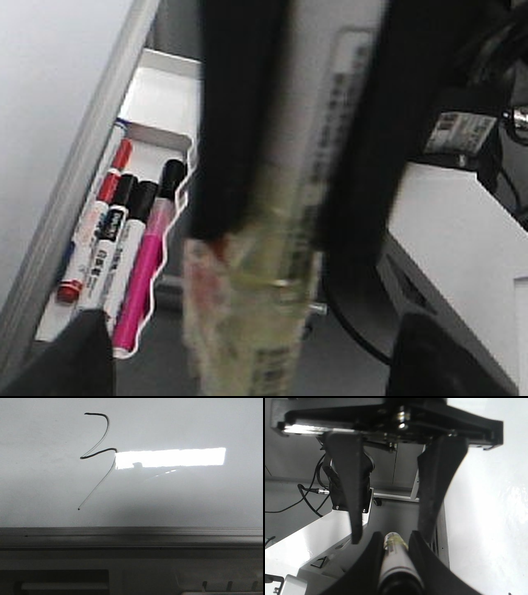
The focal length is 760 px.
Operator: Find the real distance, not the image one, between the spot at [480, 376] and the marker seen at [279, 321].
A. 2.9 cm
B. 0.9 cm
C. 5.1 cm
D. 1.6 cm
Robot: A.
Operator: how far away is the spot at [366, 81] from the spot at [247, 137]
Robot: 1.7 cm
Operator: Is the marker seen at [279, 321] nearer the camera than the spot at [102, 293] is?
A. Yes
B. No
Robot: A.
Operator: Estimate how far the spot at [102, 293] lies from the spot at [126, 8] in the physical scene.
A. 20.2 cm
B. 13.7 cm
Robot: A.
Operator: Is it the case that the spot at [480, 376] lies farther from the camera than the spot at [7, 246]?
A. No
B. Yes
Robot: A.
